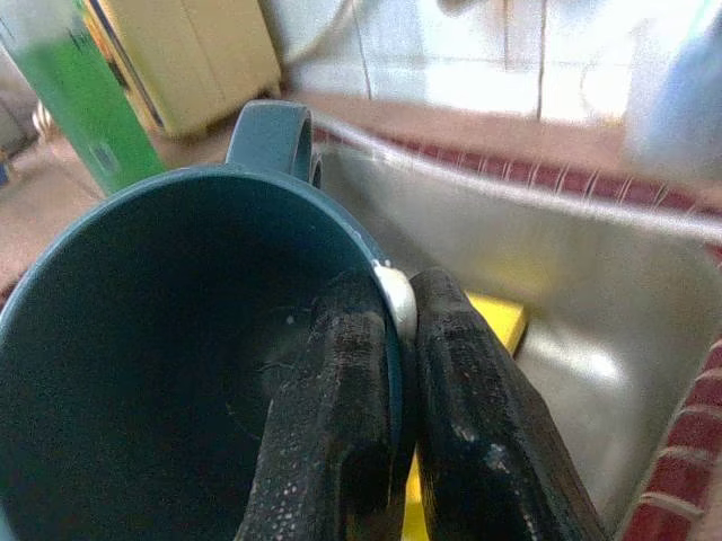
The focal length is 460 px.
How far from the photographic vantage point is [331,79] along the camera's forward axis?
0.496 meters

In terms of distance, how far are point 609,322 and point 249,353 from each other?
257 mm

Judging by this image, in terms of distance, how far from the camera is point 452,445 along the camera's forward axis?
52 millimetres

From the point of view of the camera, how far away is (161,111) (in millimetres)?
431

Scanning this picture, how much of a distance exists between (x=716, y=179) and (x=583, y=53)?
0.127 meters

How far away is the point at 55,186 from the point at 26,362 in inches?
19.94

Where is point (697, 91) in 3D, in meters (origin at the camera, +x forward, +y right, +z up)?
(0.219, 0.163, 0.084)

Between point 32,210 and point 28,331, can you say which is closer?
point 28,331

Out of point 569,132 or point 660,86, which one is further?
point 569,132

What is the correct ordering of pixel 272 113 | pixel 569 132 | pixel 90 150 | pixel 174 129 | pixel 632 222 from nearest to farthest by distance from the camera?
pixel 272 113 → pixel 632 222 → pixel 569 132 → pixel 90 150 → pixel 174 129

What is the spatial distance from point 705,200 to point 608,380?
0.135m

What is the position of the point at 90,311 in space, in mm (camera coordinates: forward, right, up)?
(81, -49, -8)

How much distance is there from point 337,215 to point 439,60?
0.365m

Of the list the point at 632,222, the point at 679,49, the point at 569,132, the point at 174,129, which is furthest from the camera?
the point at 174,129

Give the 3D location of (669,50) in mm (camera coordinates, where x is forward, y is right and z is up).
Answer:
(220, 150, 105)

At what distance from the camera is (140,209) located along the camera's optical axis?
76 millimetres

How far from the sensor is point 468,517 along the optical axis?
5.3 centimetres

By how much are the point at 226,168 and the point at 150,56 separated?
41.3 centimetres

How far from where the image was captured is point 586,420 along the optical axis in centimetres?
31.0

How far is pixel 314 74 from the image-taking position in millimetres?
511

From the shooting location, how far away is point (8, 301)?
0.069m

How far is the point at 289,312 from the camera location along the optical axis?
0.126 metres
